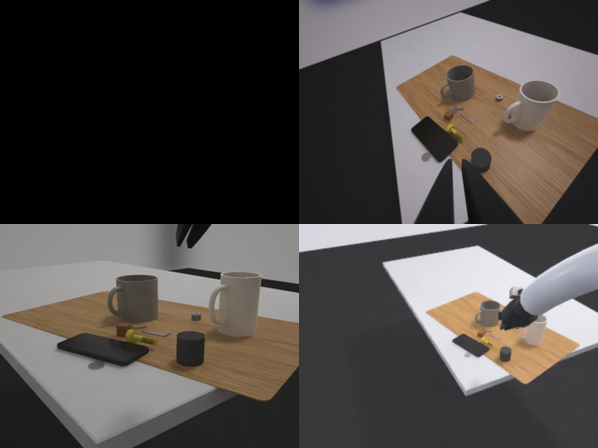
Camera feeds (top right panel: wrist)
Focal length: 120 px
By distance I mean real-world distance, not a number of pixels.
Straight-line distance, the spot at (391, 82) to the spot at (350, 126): 1439 mm.
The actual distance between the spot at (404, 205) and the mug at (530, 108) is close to 335 mm.
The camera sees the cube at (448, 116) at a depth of 364 mm.
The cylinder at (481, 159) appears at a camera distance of 251 mm.
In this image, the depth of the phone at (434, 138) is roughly 339 mm.
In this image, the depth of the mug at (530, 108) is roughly 254 mm.
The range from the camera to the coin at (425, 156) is 319 mm.
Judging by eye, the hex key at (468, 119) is 363 mm from the camera.
